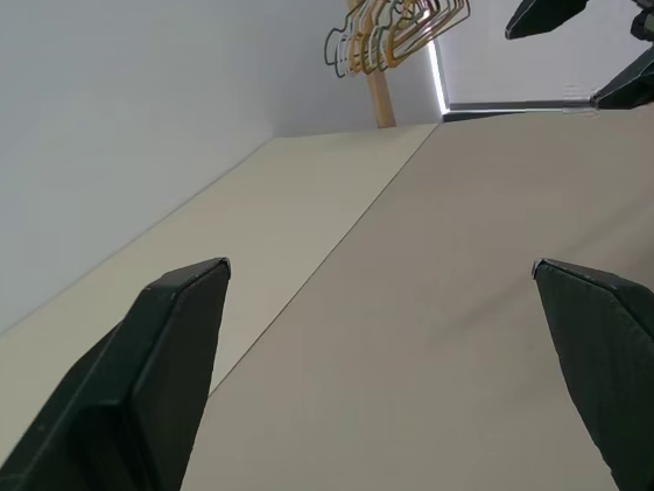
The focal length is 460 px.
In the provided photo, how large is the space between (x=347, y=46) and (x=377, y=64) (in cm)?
6.5

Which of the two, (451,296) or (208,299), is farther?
(451,296)

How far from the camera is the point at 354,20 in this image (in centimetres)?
77.8

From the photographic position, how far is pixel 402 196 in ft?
1.99

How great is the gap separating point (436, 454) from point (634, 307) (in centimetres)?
22.9

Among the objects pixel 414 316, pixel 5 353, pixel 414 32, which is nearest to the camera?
pixel 414 316

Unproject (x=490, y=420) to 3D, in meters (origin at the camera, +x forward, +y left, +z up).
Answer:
(0.277, -0.100, -0.107)

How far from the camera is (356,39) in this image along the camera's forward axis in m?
0.75

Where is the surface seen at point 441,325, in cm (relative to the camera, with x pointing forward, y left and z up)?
(36.6, -9.1, -6.4)

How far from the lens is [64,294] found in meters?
0.65

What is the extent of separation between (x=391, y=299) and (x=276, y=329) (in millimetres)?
111

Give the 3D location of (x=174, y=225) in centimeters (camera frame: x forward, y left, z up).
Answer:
(75.1, 24.8, 3.3)

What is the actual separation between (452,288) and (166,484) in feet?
1.19

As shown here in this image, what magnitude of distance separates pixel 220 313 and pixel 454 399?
0.798ft

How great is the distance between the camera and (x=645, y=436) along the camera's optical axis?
0.07 meters

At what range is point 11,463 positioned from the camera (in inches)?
2.18

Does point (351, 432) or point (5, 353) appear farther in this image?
point (5, 353)

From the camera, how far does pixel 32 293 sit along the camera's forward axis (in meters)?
0.61

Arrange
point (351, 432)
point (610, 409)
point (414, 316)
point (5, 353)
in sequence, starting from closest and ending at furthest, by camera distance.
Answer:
point (610, 409)
point (351, 432)
point (414, 316)
point (5, 353)

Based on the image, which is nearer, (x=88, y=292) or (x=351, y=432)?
(x=351, y=432)

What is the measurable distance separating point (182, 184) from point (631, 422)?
0.80m

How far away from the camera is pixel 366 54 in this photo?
73.1 centimetres

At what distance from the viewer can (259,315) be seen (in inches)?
18.38
